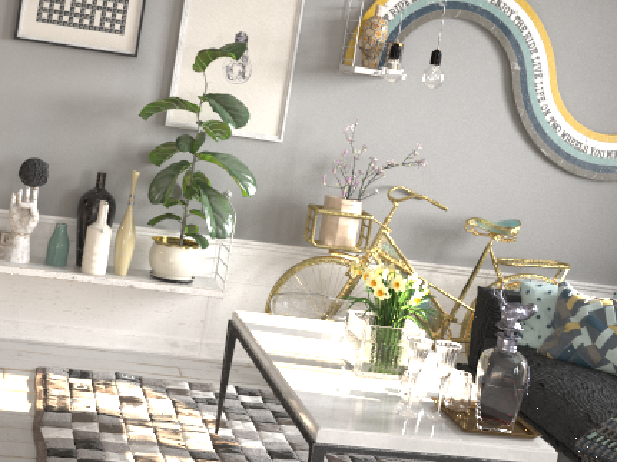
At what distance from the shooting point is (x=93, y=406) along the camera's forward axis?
5073mm

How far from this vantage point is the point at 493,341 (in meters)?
5.77

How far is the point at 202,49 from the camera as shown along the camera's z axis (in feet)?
19.6

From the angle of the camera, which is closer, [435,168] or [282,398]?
[282,398]

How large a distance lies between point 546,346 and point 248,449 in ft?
4.77

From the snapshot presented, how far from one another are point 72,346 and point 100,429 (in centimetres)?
128

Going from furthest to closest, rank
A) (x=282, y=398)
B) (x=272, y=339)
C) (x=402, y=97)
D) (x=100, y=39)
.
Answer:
(x=402, y=97) → (x=100, y=39) → (x=272, y=339) → (x=282, y=398)

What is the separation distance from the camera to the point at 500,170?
644 cm

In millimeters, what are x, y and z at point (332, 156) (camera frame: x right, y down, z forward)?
(119, -368, 6238)

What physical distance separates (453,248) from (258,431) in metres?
1.75

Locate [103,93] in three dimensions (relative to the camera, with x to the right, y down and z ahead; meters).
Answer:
(-0.97, -0.65, 5.94)

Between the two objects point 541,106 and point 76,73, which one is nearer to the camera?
point 76,73

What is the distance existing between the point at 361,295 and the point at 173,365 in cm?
101

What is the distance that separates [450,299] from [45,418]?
239cm

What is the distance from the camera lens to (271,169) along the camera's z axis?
20.3ft

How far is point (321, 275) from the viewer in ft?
20.7

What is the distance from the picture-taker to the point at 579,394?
198 inches

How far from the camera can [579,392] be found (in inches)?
199

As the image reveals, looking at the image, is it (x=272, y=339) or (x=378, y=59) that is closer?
(x=272, y=339)

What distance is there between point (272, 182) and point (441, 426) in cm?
261

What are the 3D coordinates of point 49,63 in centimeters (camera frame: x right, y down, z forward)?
(-122, -78, 586)

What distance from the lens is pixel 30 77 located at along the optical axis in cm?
585

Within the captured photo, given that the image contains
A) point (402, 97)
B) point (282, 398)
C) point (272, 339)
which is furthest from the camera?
point (402, 97)
